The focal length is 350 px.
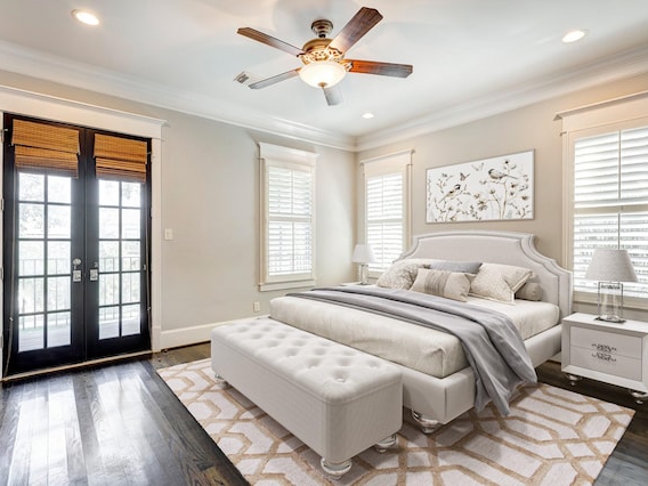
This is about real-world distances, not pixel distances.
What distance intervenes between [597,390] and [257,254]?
12.4ft

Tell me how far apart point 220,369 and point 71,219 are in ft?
6.88

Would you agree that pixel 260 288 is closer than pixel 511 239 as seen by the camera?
No

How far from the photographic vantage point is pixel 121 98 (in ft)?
12.0

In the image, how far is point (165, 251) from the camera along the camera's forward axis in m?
3.91

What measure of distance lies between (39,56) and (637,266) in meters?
5.61

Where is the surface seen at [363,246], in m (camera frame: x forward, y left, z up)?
(5.04, -0.56, -0.06)

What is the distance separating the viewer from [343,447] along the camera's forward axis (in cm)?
176

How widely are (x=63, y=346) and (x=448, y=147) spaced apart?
482cm

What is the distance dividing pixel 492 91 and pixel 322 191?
256cm

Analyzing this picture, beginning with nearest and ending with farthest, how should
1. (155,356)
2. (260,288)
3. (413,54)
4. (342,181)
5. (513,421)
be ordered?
1. (513,421)
2. (413,54)
3. (155,356)
4. (260,288)
5. (342,181)

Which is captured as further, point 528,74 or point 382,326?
point 528,74

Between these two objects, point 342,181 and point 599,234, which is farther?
point 342,181

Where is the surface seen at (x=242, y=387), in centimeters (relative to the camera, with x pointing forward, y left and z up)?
(251, 58, -103)

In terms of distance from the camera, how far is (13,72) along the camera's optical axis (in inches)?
122

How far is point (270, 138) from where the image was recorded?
188 inches

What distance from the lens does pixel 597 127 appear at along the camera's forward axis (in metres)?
3.28

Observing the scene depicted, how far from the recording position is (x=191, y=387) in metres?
2.92

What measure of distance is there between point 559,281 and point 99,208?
182 inches

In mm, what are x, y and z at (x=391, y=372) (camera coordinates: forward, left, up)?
(1982, -384, -732)

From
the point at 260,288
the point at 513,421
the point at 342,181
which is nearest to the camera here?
the point at 513,421

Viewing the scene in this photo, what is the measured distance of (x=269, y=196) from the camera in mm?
4738

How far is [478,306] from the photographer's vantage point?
3008 millimetres
